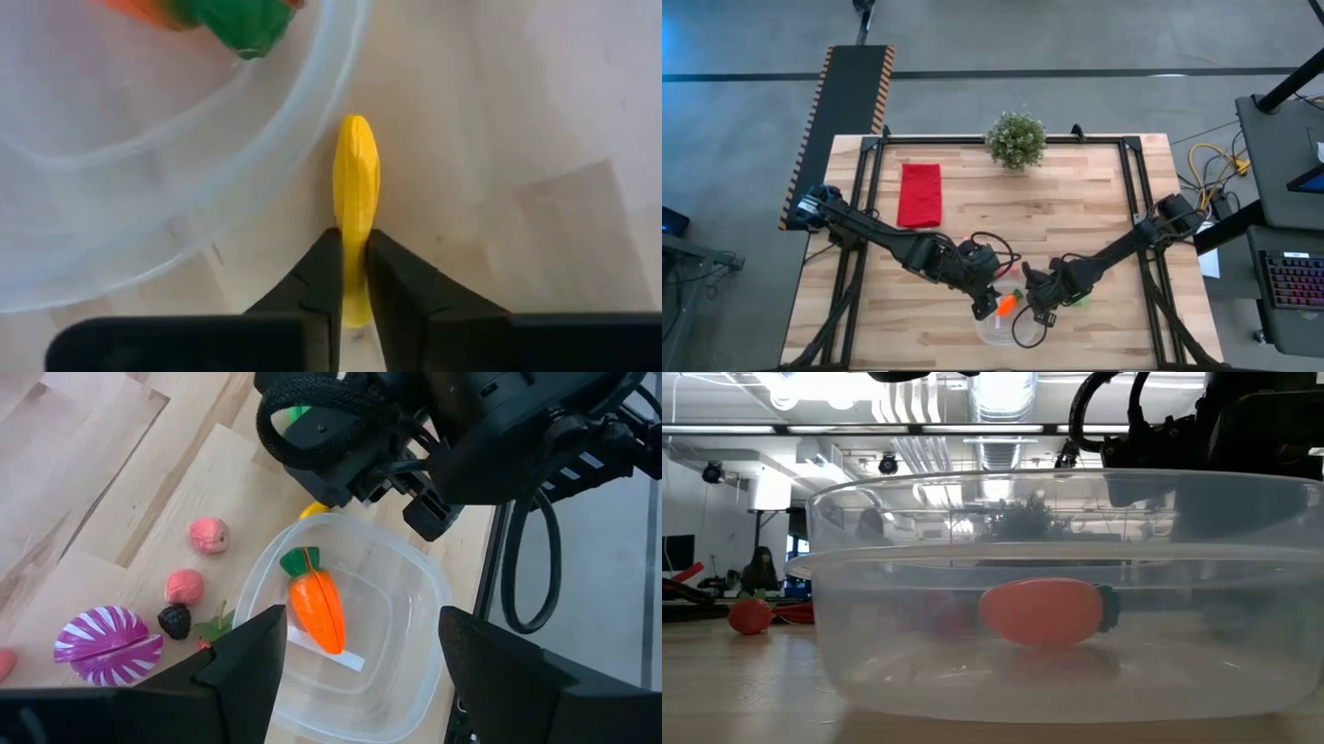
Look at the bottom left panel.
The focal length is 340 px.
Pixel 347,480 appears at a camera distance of 8 in.
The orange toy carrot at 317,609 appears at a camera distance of 10 in.
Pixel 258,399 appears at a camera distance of 13 in.
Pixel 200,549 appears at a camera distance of 11 in.
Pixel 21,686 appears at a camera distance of 9 in.
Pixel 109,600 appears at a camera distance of 10 in.
